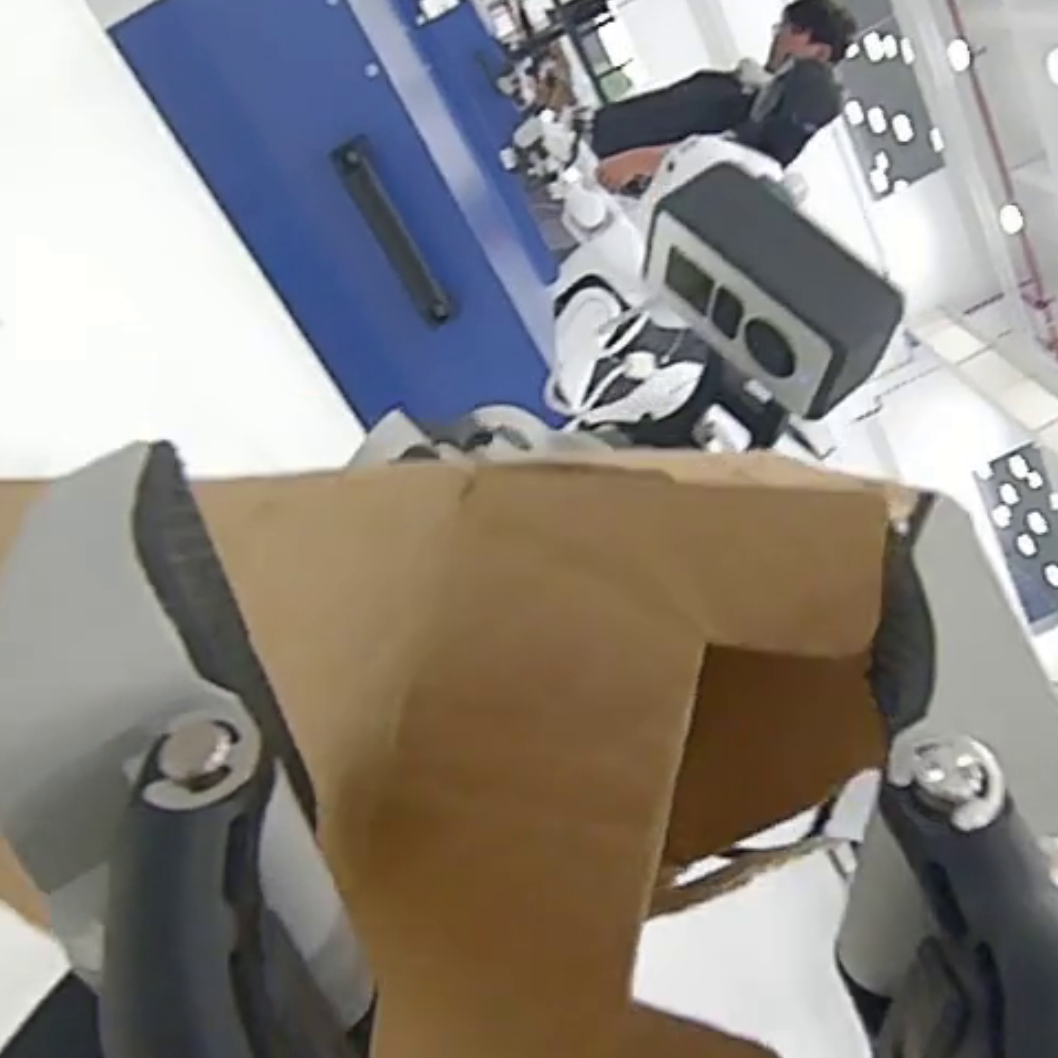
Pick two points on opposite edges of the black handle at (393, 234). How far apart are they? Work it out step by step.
Real size: about 13.6 cm
Edges: (344, 144), (443, 324)
Size in the image = sqrt((443 - 344)^2 + (324 - 144)^2) = 205 px
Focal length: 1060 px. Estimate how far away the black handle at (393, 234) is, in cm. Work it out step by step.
Distance = focal length * real size / size in the image = 1060 * 13.6 / 205 = 70.3 cm
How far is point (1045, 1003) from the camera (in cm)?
7.5
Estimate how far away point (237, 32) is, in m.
0.694
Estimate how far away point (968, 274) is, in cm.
721.3
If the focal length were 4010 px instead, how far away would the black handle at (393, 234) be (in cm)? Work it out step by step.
Distance = focal length * real size / size in the image = 4010 * 13.6 / 205 = 266.0 cm
